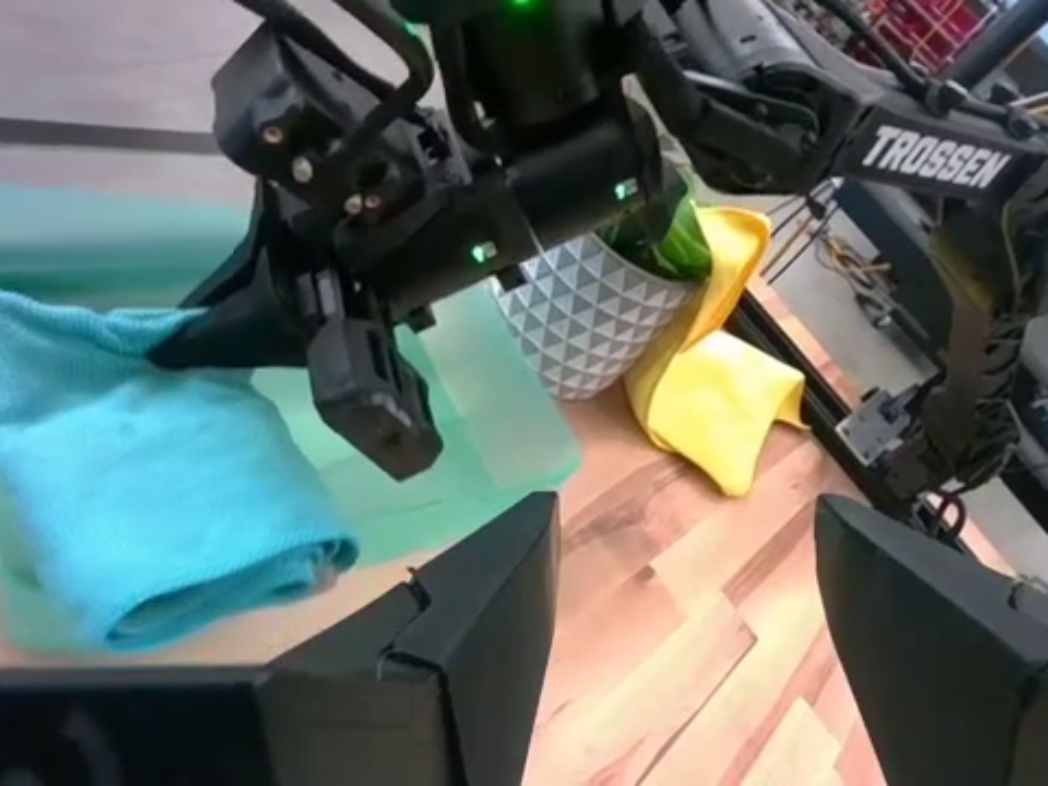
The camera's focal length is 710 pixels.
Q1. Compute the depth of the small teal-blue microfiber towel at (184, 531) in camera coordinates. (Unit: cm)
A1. 24.8 cm.

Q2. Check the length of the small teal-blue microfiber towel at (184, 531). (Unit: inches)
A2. 4.9 in.

